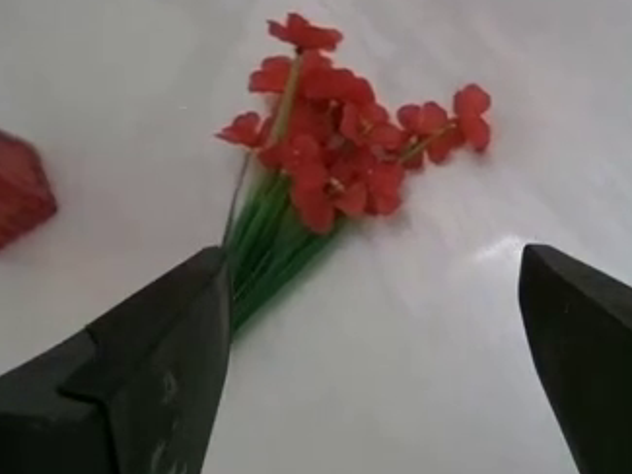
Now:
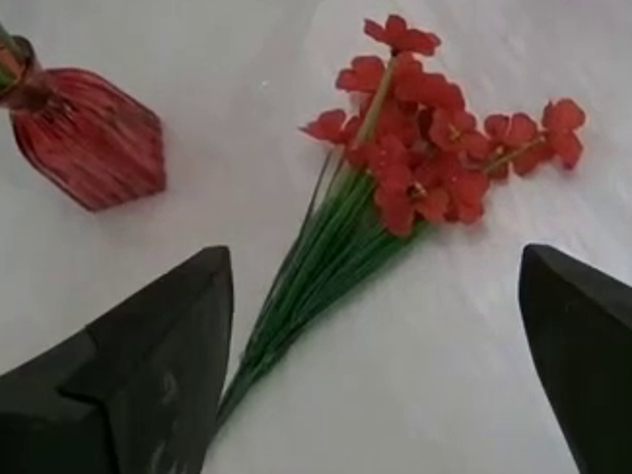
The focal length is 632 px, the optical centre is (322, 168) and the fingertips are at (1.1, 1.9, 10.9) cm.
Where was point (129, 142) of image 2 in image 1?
[8, 173]
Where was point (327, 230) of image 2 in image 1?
[249, 233]
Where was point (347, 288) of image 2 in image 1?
[274, 291]
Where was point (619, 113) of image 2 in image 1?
[524, 95]
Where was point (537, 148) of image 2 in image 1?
[449, 135]
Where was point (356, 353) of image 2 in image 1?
[298, 357]
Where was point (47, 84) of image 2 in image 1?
out of view
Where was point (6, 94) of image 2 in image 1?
out of view
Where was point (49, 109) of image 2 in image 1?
out of view
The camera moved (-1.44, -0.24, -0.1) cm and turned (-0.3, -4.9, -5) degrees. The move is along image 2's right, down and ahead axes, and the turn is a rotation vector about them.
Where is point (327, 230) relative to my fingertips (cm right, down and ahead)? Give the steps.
Match in image 1: (249, 233)
Lens distortion: small
Without the rotation = (249, 233) rotated by (0.3, 4.9, 5) degrees = (298, 225)
Disparity in x = 298 - 327 = -29 px
Pixels from centre = 298 - 322 = -24 px
Depth = (focal length · move right - pixels from centre · move ahead) / disparity = (632 · (-1.44) - (-24) · (-0.1)) / (-29) = (-910.08 - 2.4) / (-29) = -912.48 / (-29) = 31.5 cm
Right of the camera = (x - centre x) · depth / focal length = (327 - 322) · 31.5 / 632 = 0.2 cm
Down from the camera = (y - centre y) · depth / focal length = (230 - 168) · 31.5 / 632 = 3.1 cm
Offset = (right, down, depth) - fingertips = (0.2, 3.1, 31.5) - (1.1, 1.9, 10.9) = (-0.9, 1.2, 20.6) cm
Would closing now pinch that exact spot? no
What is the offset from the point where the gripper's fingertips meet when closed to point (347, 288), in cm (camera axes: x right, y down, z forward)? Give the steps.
Match in image 1: (274, 291)
Lens distortion: small
Without the rotation = (274, 291) rotated by (0.3, 4.9, 5) degrees = (318, 285)
Disparity in x = 318 - 347 = -29 px
Pixels from centre = 318 - 322 = -4 px
Depth = (focal length · move right - pixels from centre · move ahead) / disparity = (632 · (-1.44) - (-4) · (-0.1)) / (-29) = (-910.08 - 0.4) / (-29) = -910.48 / (-29) = 31.4 cm
Right of the camera = (x - centre x) · depth / focal length = (347 - 322) · 31.4 / 632 = 1.2 cm
Down from the camera = (y - centre y) · depth / focal length = (288 - 168) · 31.4 / 632 = 6.0 cm
Offset = (right, down, depth) - fingertips = (1.2, 6.0, 31.4) - (1.1, 1.9, 10.9) = (0.1, 4.1, 20.5) cm
Would closing now pinch that exact spot? no
